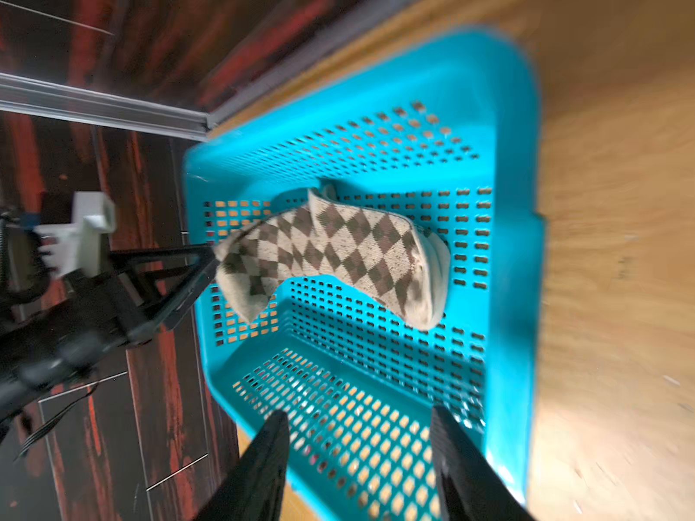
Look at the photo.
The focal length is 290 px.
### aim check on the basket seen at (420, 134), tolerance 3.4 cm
no

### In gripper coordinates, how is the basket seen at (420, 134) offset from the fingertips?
3.9 cm right, 7.3 cm up and 11.6 cm forward

